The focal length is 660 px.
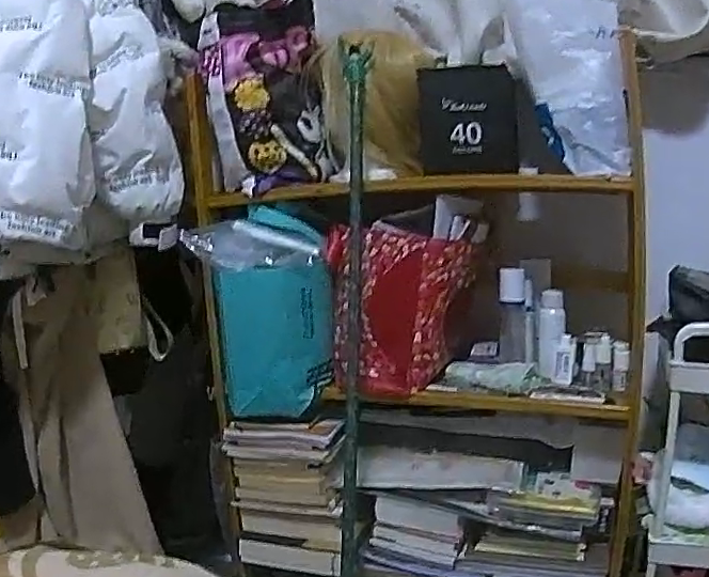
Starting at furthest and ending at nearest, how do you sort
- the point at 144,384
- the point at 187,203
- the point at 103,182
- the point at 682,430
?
the point at 144,384 → the point at 187,203 → the point at 103,182 → the point at 682,430

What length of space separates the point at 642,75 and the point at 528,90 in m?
0.304

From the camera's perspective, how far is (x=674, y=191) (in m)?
1.078

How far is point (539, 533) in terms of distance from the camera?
3.166 feet

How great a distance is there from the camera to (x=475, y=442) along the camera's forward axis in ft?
3.386

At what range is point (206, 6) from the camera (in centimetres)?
122.4

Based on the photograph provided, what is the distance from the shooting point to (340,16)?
116.2 centimetres

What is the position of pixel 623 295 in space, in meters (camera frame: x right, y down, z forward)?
(0.473, -0.006, 1.104)

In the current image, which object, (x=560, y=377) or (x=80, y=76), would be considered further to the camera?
(x=560, y=377)

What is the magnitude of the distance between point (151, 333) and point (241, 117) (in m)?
0.433

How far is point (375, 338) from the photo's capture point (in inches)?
39.25

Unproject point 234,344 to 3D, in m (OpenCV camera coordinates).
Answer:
(-0.189, 0.087, 1.029)

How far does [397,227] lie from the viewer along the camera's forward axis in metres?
1.008

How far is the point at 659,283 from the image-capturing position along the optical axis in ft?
3.613

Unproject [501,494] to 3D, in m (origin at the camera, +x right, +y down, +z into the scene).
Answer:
(0.235, 0.314, 0.982)

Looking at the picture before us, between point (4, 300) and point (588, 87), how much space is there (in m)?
0.965

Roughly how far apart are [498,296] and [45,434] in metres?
0.829

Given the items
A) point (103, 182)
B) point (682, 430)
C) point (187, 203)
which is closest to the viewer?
point (682, 430)

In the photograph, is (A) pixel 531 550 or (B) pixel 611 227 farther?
(B) pixel 611 227

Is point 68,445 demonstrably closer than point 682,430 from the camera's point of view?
No

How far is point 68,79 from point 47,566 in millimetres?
676

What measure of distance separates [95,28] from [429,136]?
54.4cm

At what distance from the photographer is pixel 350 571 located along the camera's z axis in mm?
977
